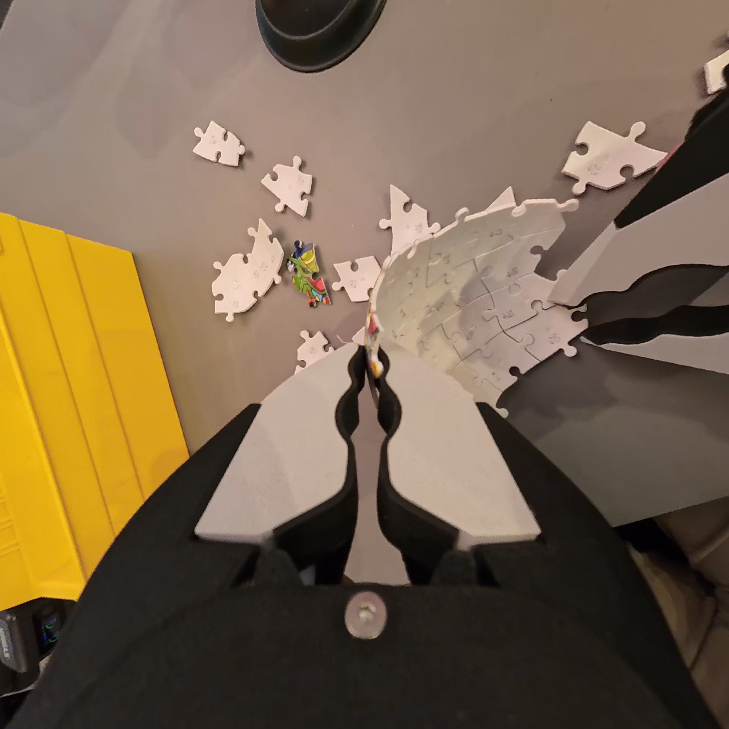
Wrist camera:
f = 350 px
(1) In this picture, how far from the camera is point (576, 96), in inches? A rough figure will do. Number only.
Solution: 7
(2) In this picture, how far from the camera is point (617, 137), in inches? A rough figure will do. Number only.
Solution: 6
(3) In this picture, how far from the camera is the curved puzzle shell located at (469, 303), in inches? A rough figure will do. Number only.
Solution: 7
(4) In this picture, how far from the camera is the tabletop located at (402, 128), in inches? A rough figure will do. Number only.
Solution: 8
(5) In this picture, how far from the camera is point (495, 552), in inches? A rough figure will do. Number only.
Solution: 2
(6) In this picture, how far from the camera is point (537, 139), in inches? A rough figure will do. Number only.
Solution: 7
